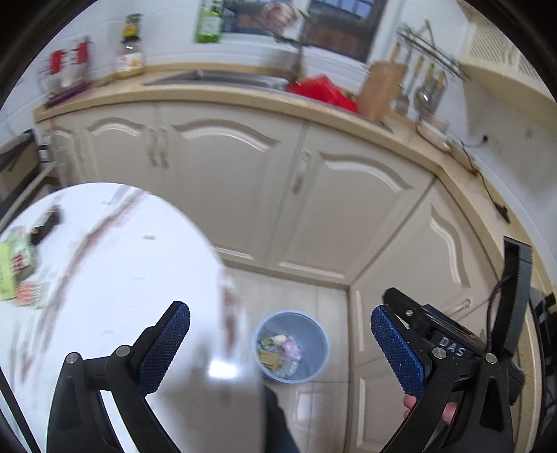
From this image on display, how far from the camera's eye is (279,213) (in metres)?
0.732

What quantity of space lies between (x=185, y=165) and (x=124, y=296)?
54.0 cm

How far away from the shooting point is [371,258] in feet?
2.805

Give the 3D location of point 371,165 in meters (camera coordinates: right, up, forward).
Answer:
(0.266, 0.217, 0.556)

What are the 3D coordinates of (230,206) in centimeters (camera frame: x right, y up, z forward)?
(-16.3, 12.0, 73.1)

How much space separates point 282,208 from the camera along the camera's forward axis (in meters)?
0.713

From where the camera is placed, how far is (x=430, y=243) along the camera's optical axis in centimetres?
54.5

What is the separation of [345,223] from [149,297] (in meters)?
0.662

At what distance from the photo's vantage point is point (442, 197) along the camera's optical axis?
50.3 centimetres

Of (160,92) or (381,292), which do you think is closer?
(160,92)

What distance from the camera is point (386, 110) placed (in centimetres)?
52.4

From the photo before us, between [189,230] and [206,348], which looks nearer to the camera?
[206,348]

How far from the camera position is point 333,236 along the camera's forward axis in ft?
2.584

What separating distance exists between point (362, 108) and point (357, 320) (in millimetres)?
874

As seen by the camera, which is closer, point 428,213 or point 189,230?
point 189,230

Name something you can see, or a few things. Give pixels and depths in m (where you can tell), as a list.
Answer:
- small pink-red wrapper (30, 293)
- green packet (16, 261)
- white round table (115, 265): 0.200 m

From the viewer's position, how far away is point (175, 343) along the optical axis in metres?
0.088

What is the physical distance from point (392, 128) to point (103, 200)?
0.820 m
